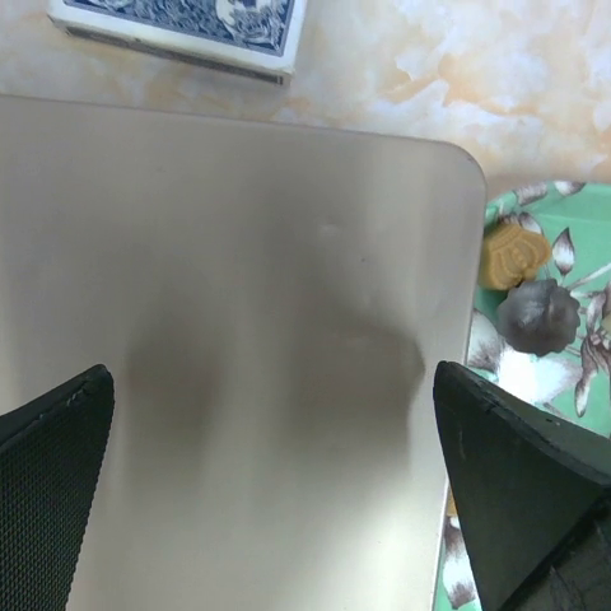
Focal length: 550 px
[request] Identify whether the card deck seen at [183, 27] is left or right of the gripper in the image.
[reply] left
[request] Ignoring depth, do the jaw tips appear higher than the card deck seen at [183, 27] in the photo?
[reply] no
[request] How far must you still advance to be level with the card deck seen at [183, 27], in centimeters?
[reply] 12.0 cm
